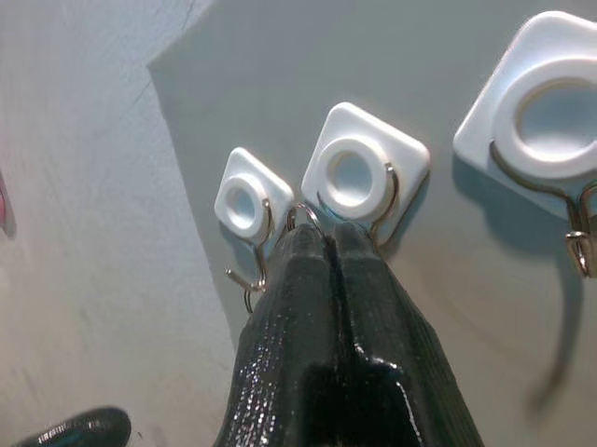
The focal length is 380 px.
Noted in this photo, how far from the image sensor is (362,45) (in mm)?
121

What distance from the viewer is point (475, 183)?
110 millimetres

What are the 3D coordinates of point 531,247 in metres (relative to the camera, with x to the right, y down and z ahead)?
(0.065, 0.008, 0.104)

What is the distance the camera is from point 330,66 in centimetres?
13.0

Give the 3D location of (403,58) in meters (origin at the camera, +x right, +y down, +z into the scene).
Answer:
(0.032, -0.050, 0.114)

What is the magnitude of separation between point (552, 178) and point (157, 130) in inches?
7.82

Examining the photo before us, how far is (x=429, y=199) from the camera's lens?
12.0cm

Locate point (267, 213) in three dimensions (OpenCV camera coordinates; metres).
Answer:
(-0.013, -0.002, 0.153)

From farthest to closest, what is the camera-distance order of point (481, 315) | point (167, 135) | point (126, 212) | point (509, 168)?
point (126, 212), point (167, 135), point (481, 315), point (509, 168)

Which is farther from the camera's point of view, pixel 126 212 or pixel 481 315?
pixel 126 212

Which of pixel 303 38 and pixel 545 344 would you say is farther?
pixel 303 38

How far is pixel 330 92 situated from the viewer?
0.436 ft

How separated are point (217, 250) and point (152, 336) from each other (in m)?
0.139

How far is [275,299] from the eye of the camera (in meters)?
0.065

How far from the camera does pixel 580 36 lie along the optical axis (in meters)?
0.084

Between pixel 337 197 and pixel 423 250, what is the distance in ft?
0.112

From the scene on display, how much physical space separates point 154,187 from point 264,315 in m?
0.199

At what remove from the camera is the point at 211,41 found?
0.168 metres

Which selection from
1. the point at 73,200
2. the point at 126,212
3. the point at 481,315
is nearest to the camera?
the point at 481,315

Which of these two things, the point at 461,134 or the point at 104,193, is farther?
the point at 104,193

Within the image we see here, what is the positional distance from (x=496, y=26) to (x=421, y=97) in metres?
0.026

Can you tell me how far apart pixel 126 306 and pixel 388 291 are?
301mm

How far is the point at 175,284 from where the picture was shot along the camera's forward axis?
25.5 cm
